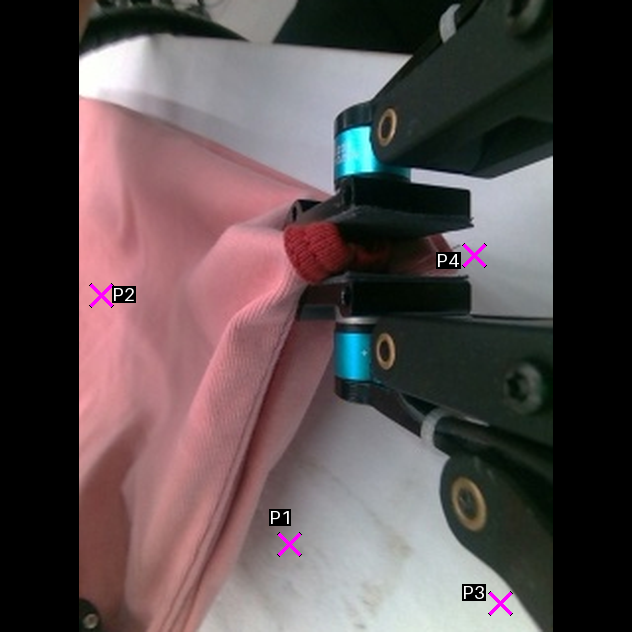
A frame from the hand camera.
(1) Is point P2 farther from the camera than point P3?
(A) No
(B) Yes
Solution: (B) Yes
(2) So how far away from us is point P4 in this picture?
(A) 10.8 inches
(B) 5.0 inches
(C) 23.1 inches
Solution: (B) 5.0 inches
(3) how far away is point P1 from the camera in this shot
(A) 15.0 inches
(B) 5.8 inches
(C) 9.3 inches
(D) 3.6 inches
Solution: (B) 5.8 inches
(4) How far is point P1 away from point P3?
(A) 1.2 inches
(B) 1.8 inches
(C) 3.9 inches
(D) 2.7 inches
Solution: (D) 2.7 inches
